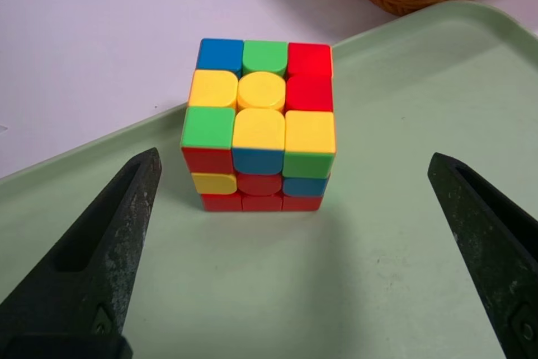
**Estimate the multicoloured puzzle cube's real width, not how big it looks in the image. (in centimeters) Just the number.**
5.5

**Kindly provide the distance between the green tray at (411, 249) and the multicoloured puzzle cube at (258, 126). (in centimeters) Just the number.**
9.4

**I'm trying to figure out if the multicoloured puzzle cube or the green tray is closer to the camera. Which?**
multicoloured puzzle cube

